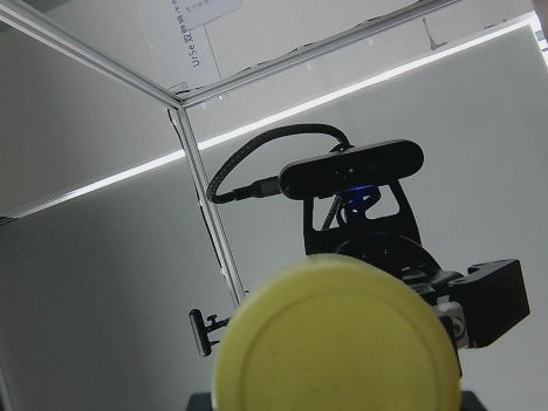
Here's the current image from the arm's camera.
Judging by eye, the spot at pixel (445,95) is 2.35 m from the camera.
The spot at pixel (478,382) and the spot at pixel (478,335) are 2.33 m apart.
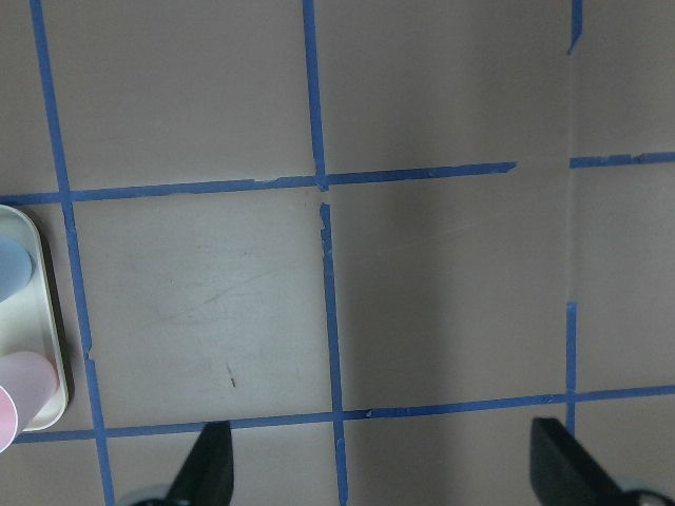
Judging by eye, the spot at pixel (613,24) is 0.45 m from the camera.
The spot at pixel (569,399) and the spot at pixel (613,24) are 0.37 m apart.
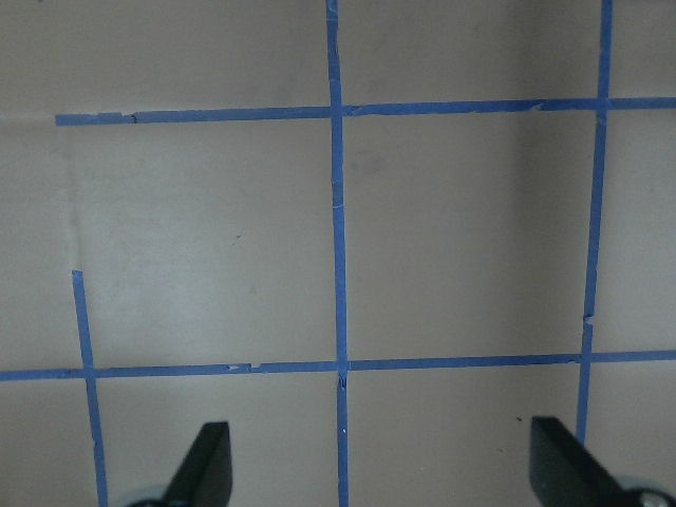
Judging by eye, the spot at pixel (136,82) is 0.43 m from the camera.
The spot at pixel (136,82) and the spot at pixel (463,111) are 0.29 m apart.
